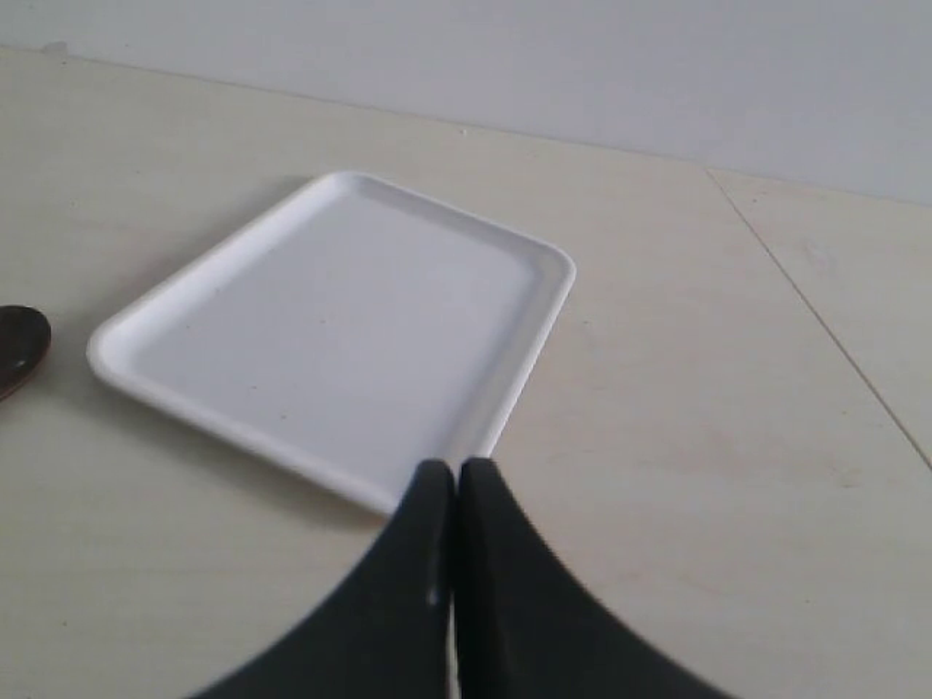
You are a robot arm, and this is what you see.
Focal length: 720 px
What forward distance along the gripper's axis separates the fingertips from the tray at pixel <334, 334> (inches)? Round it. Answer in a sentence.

The remaining forward travel before the fingers are even with the tray at pixel <334, 334> is 10in.

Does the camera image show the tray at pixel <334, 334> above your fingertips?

Yes.

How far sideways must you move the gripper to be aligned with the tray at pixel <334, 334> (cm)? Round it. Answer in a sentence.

The sideways correction needed to align the end effector with the tray at pixel <334, 334> is 7cm to the left.

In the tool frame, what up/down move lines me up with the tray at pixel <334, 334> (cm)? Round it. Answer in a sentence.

In the gripper's own frame, the vertical correction needed to align with the tray at pixel <334, 334> is 7cm down.

